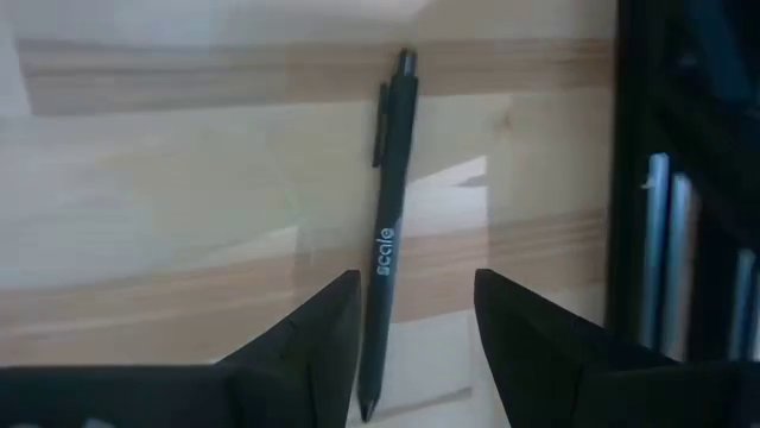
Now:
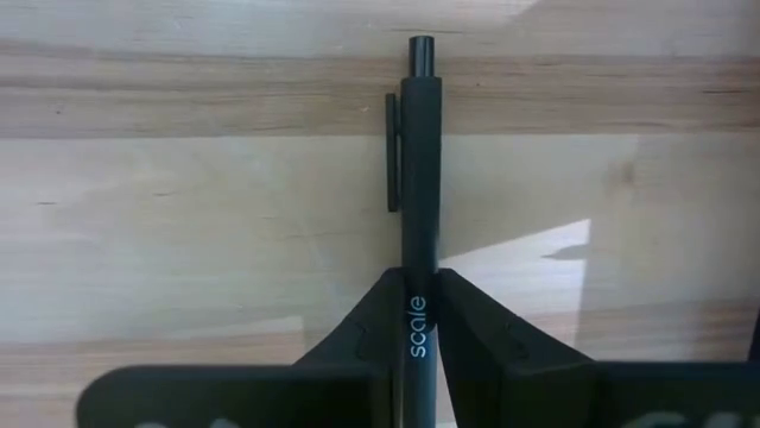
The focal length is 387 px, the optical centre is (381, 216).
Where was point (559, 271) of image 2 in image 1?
[469, 196]
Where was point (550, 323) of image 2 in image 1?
[467, 236]
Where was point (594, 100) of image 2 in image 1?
[478, 71]
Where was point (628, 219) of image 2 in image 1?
[512, 154]
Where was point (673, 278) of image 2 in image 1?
[548, 196]
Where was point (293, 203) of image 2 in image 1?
[270, 155]
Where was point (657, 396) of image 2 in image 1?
on the gripper
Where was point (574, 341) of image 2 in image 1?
[487, 249]
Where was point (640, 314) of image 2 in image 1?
[529, 224]
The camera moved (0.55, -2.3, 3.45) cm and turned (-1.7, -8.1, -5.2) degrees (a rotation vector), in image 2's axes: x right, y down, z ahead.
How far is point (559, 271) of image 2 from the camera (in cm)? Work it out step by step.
In image 1: (469, 196)
Lens distortion: small
Without the rotation = (469, 196) rotated by (1.7, 8.1, 5.2) degrees = (531, 194)
Parallax in y = 194 - 271 = -77 px
Pixels from centre = 194 - 216 = -22 px
Depth = (focal length * move down - pixels from centre * move ahead) / parallax = (387 * (-2.3) - (-22) * 3.45) / (-77) = (-890.1 - (-75.9)) / (-77) = -814.2 / (-77) = 10.6 cm
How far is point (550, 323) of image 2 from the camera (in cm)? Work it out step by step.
In image 1: (467, 236)
Lens distortion: small
Without the rotation = (467, 236) rotated by (1.7, 8.1, 5.2) degrees = (525, 236)
Parallax in y = 236 - 323 = -87 px
Pixels from centre = 236 - 216 = 20 px
Depth = (focal length * move down - pixels from centre * move ahead) / parallax = (387 * (-2.3) - 20 * 3.45) / (-87) = (-890.1 - 69) / (-87) = -959.1 / (-87) = 11.0 cm
